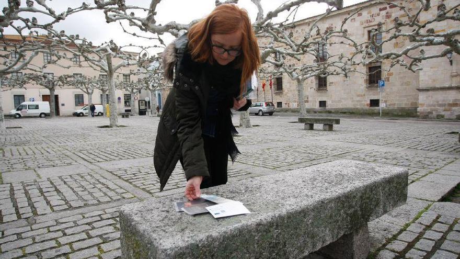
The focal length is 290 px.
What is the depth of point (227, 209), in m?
1.60
